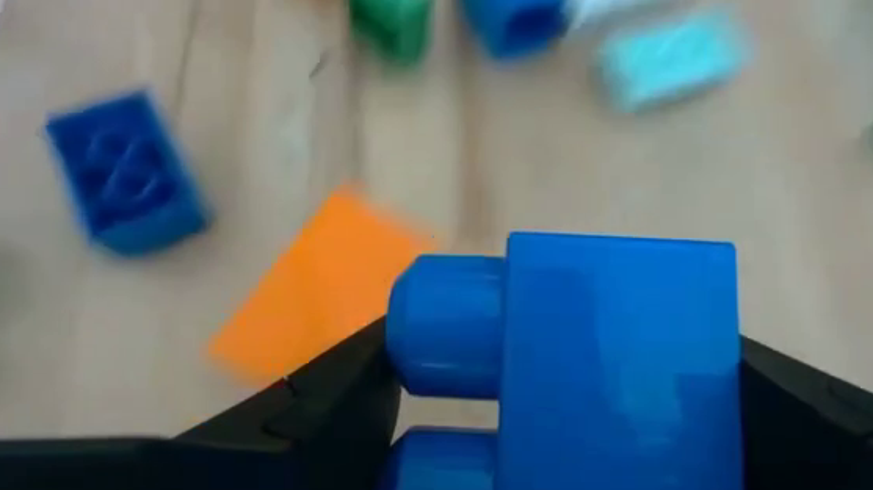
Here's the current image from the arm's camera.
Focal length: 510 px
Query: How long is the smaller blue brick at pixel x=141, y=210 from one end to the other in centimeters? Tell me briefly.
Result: Somewhere around 5.3 centimetres.
